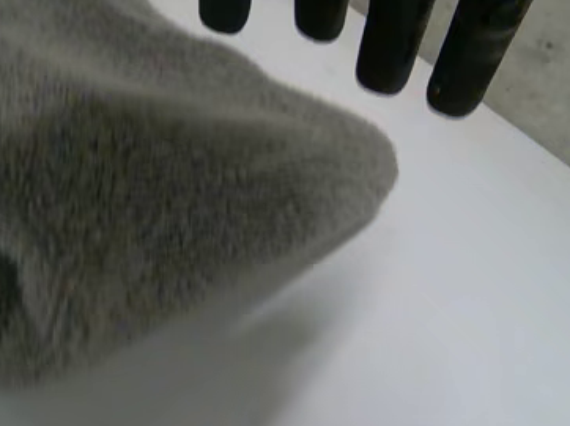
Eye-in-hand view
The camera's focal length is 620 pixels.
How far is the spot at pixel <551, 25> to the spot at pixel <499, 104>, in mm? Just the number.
85
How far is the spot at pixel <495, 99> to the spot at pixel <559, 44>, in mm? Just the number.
75
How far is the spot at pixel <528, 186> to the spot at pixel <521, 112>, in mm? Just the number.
130
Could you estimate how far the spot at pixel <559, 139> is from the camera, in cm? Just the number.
65.4
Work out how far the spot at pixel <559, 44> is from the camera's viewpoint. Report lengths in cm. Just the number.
63.3
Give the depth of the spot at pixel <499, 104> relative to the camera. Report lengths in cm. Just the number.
66.8
